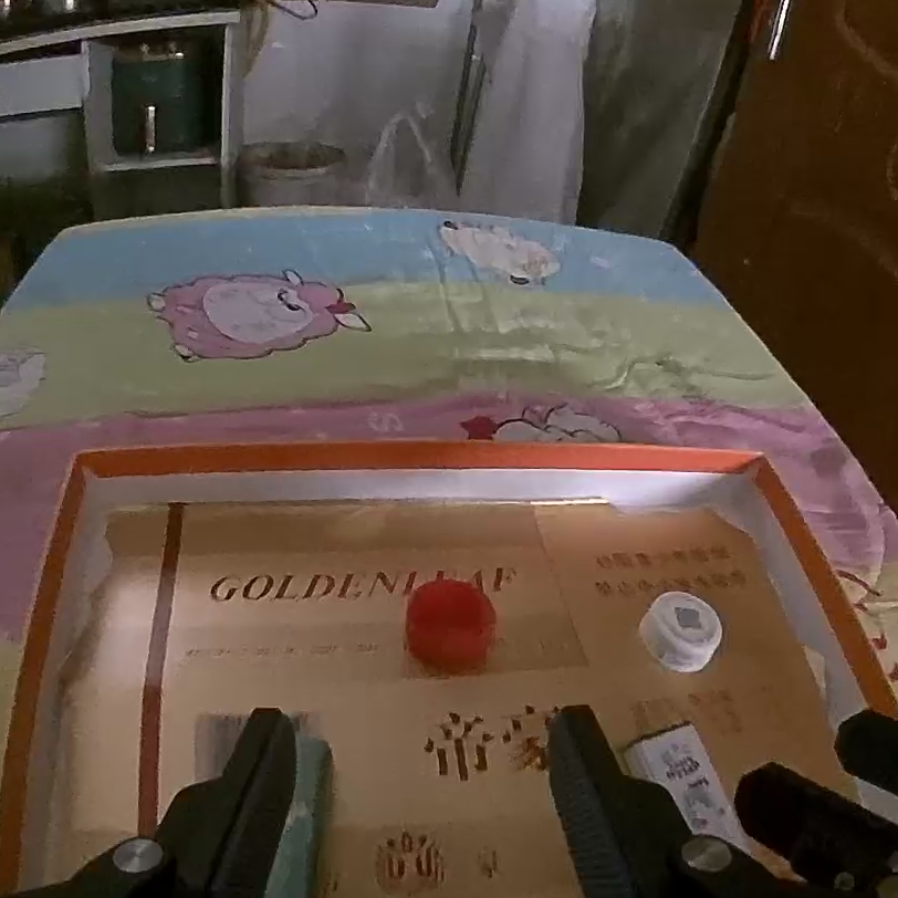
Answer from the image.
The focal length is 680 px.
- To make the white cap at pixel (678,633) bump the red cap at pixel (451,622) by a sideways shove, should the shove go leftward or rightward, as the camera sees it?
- leftward
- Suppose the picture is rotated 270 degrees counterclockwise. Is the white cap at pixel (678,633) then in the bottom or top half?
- bottom
